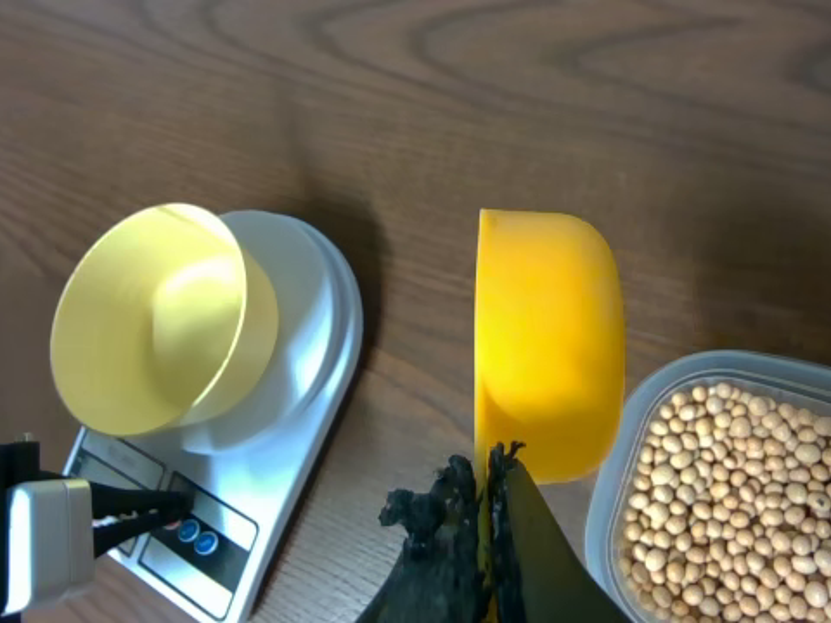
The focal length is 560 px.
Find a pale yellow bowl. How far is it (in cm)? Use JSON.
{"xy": [165, 327], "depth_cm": 32.4}
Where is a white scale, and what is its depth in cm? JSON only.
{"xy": [238, 459], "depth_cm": 30.6}
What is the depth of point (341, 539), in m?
0.30
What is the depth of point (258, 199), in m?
0.38
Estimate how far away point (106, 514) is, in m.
0.27
